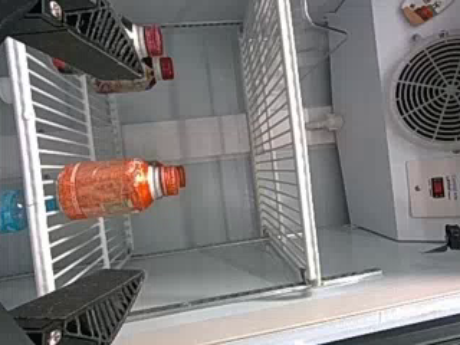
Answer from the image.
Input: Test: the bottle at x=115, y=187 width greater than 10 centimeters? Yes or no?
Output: no
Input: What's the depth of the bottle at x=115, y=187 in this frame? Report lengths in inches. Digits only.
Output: 13.9
